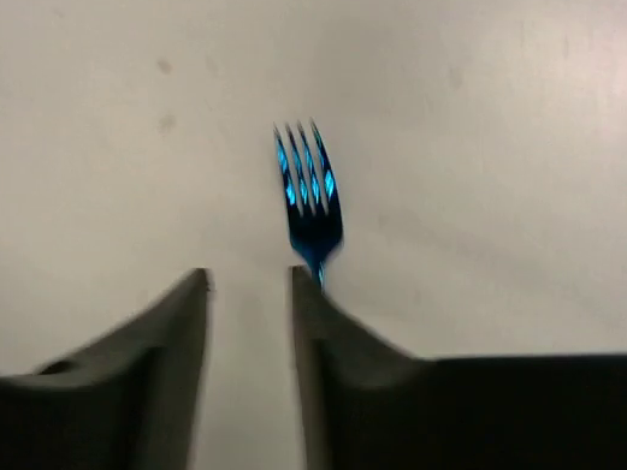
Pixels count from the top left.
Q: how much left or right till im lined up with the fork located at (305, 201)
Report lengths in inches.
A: right by 1
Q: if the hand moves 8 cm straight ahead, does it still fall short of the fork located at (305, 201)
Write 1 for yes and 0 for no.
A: 0
